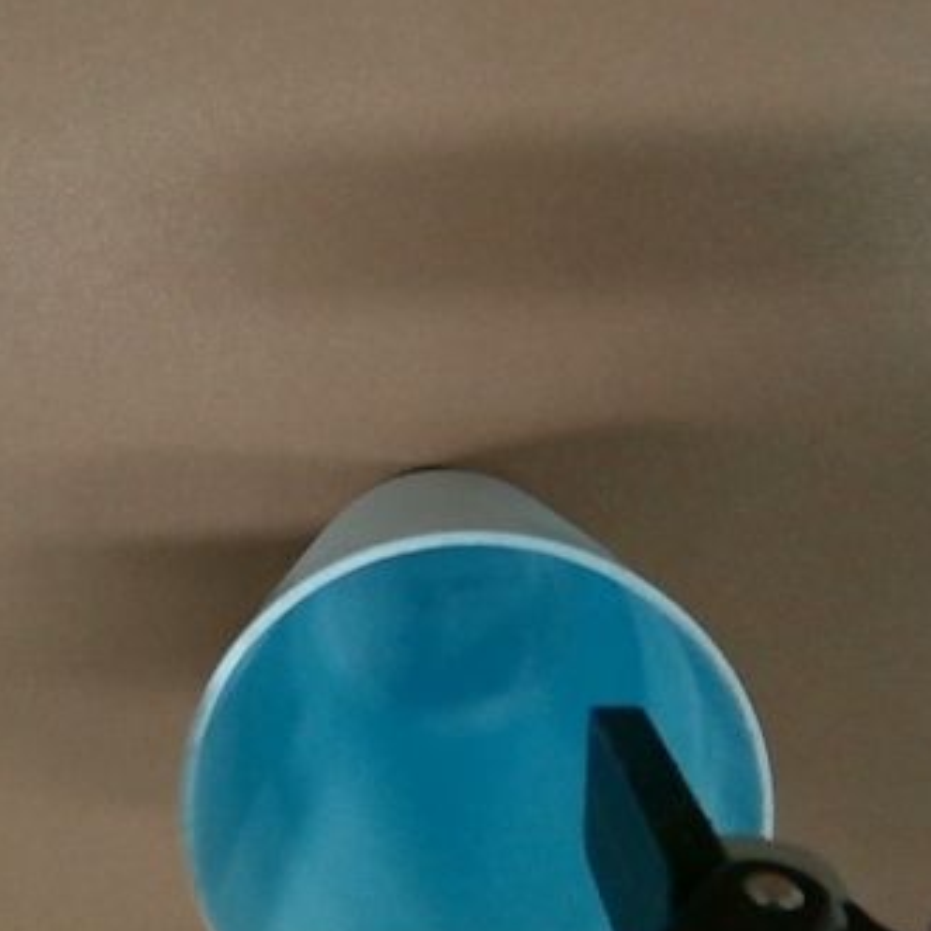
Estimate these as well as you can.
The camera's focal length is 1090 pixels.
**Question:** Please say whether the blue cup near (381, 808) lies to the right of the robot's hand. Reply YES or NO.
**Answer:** YES

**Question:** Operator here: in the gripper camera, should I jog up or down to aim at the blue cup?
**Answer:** down

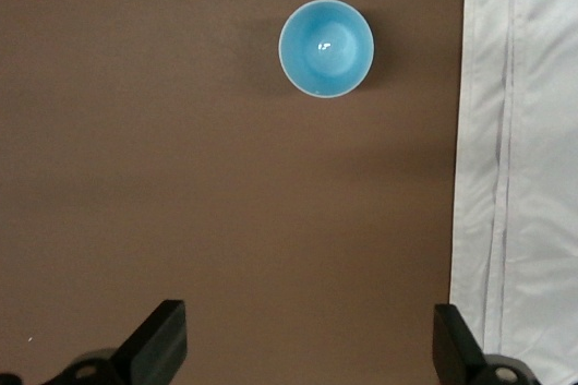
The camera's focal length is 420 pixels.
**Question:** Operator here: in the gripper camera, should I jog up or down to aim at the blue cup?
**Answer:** up

